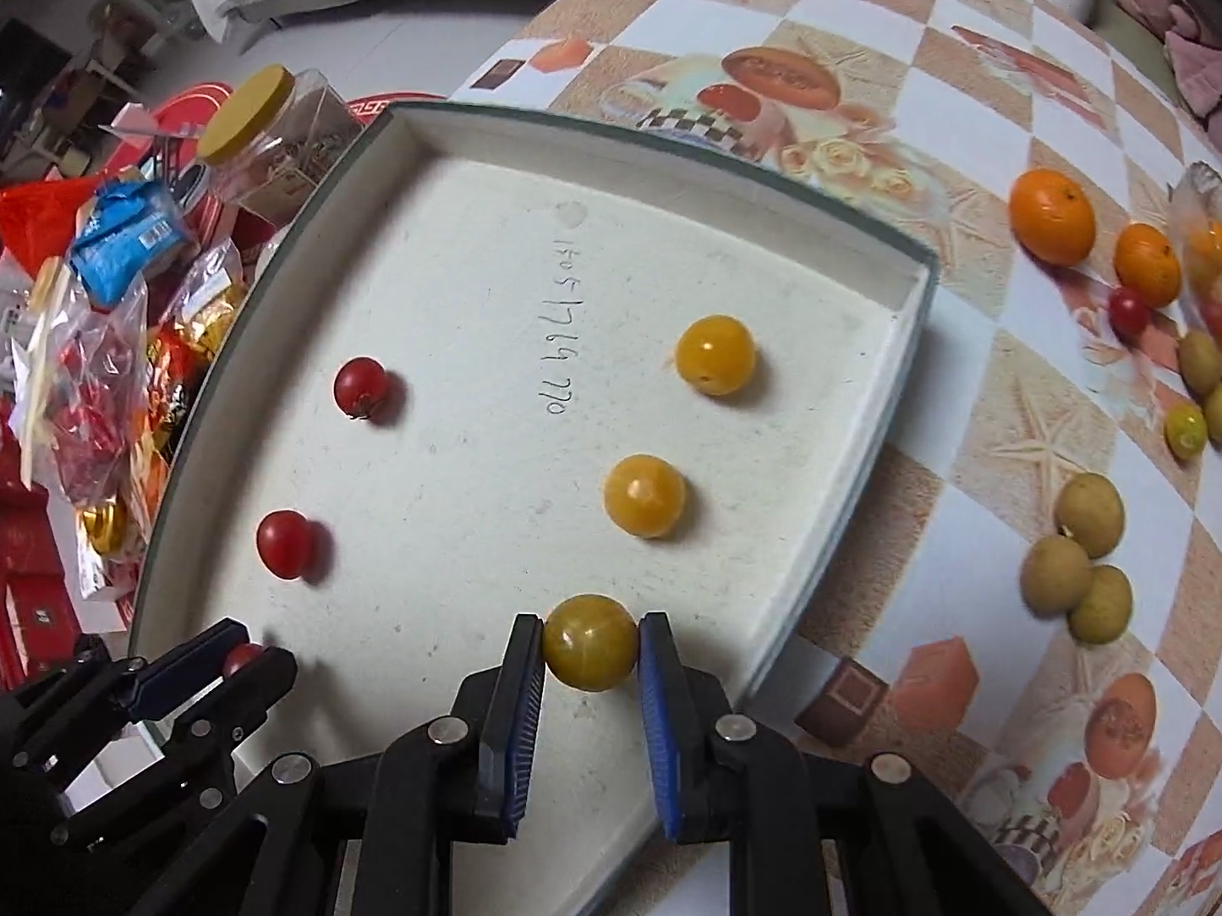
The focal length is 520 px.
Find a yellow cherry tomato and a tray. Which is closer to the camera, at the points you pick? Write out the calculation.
Yellow cherry tomato: pixel (715, 352), depth ≈ 13.2 cm
Tray: pixel (429, 256), depth ≈ 17.8 cm
Compare the depths: 13.2 < 17.8
Answer: yellow cherry tomato
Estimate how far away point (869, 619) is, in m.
0.136
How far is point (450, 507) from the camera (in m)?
0.163
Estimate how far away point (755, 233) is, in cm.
14.8
